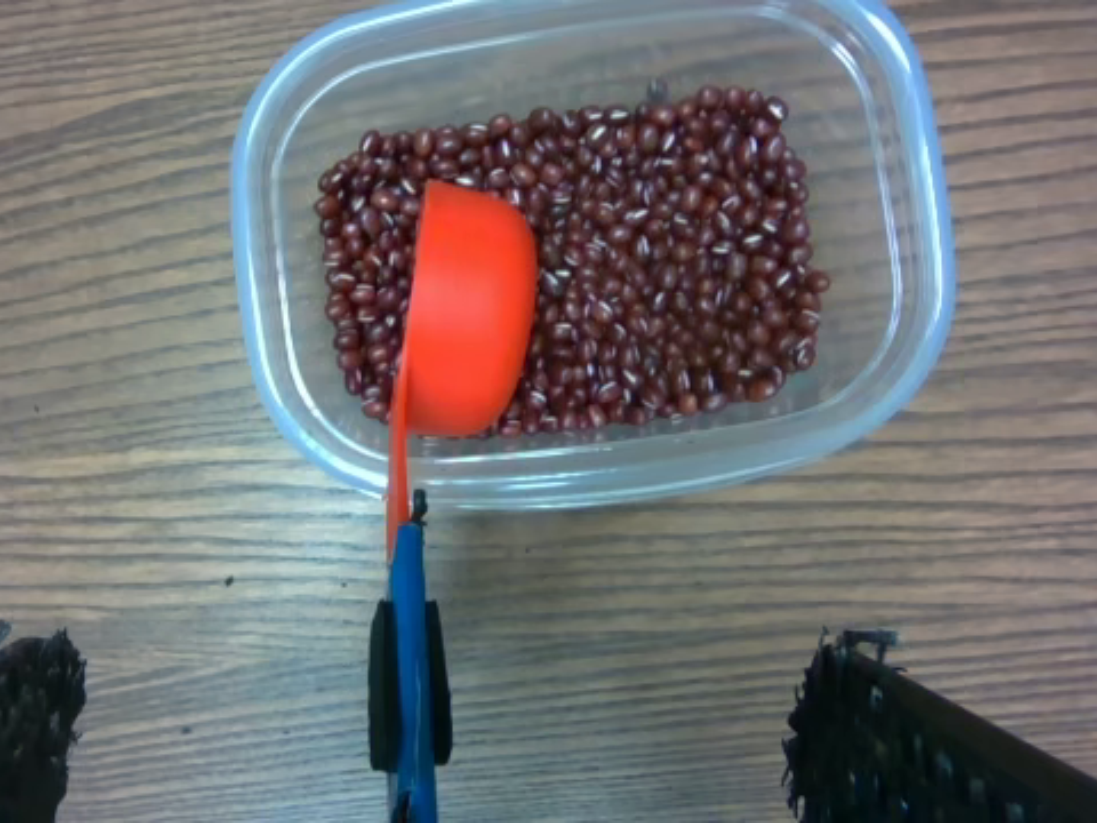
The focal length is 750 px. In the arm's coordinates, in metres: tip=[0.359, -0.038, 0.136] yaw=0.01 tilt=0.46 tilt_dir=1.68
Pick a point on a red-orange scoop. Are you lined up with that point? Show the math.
Red-orange scoop: pixel (476, 277)
Spot straight below the gripper: (454, 623)
Offset right in the picture ≈ 0.003 m
Offset up in the picture ≈ 0.065 m
Picture right, in the arm's axes = (cos(yaw), sin(yaw)) = (cos(0.01), sin(0.01)) = (1.000, 0.010)
Picture up, in the arm's axes = (-sin(yaw), cos(yaw)) = (-0.010, 1.000)
Move = offset right · picture right + offset up · picture up = 0.003 · (1.000, 0.010) + 0.065 · (-0.010, 1.000) = (0.002, 0.065) m
Goal = tip + move = (0.359, -0.038) + (0.002, 0.065) = (0.361, 0.027) m
Length of the move = √(0.002² + 0.065²) = 0.065 m
Lined up (within 0.02 m)? 0.065 ≥ 0.02, so no
